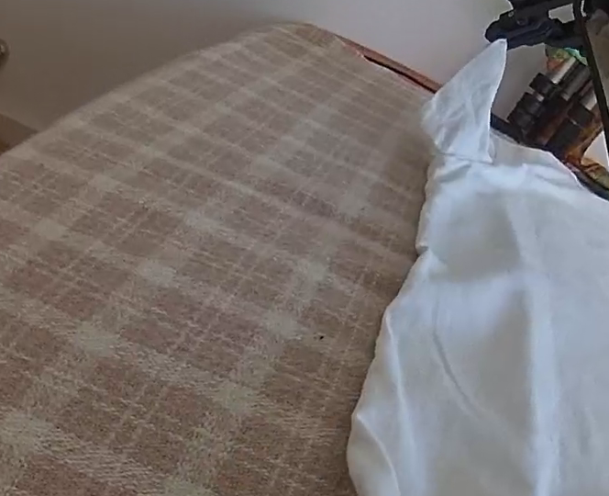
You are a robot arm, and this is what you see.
Judging by eye, pixel 142,468 is 14.4 cm from the camera.
The distance separating pixel 272,287 and pixel 142,468 is roughly 9.8 cm.
Of pixel 575,350 and pixel 272,287, the one sitting further away is pixel 575,350.
The estimated depth of pixel 541,76 from the camera is 54.7 cm.
As for pixel 565,303 and pixel 29,25, the farther away is pixel 29,25.
The depth at pixel 156,24 is 70.4 cm.
